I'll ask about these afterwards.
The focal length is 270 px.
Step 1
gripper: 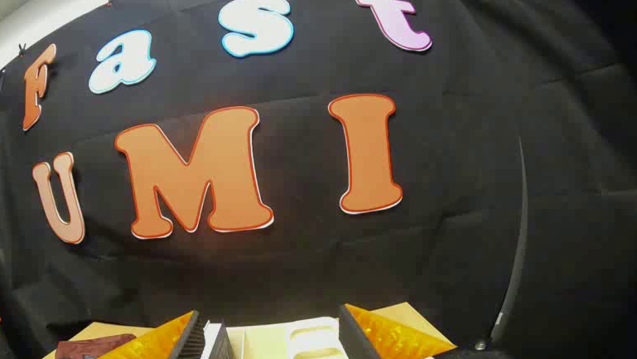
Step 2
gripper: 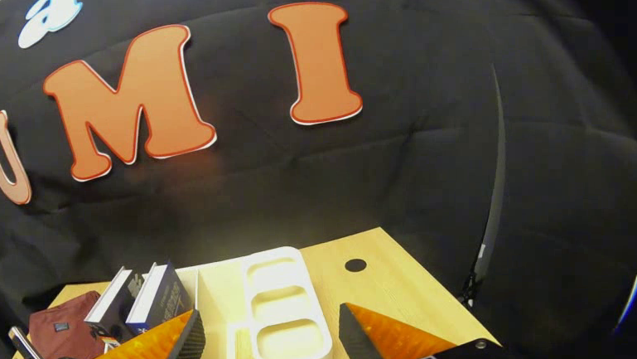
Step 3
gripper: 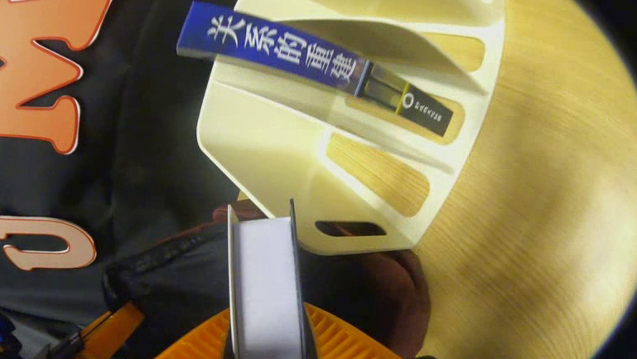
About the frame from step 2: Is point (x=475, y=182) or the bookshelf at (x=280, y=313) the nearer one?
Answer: Pretty sure it's the bookshelf at (x=280, y=313).
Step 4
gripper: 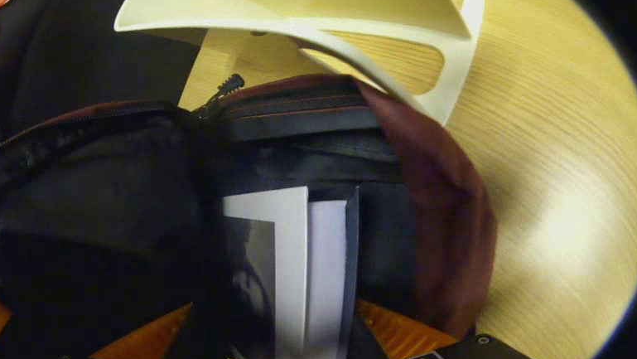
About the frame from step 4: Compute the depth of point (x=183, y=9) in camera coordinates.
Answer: Maybe 175 millimeters.
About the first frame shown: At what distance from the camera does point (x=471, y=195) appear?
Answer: 713 millimeters from the camera.
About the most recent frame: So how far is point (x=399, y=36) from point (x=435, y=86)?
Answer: I get 60 millimeters.
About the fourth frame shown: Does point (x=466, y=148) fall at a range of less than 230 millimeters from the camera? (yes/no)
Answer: Yes.
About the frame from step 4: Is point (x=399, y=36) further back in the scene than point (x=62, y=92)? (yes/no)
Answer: No.
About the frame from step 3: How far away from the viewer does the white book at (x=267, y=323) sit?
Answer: 97 millimeters.
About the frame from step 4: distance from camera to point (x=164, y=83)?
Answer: Somewhere near 410 millimeters.
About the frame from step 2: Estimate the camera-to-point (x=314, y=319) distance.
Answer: That's 318 millimeters.
